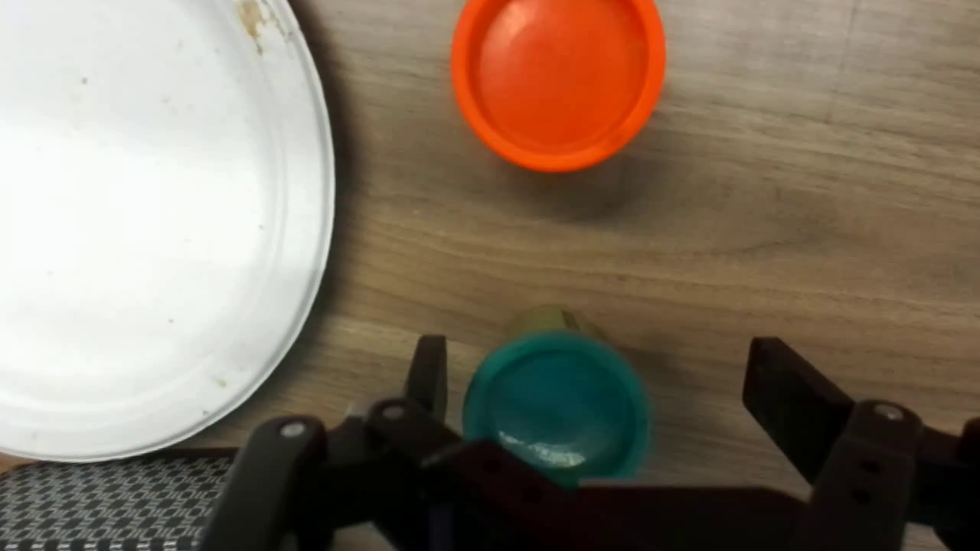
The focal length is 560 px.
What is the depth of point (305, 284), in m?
0.189
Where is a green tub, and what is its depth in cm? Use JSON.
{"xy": [558, 406], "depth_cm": 15.6}
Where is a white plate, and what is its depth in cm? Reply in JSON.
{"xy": [154, 252], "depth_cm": 20.9}
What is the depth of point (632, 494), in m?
0.094
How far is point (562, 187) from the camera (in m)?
0.192
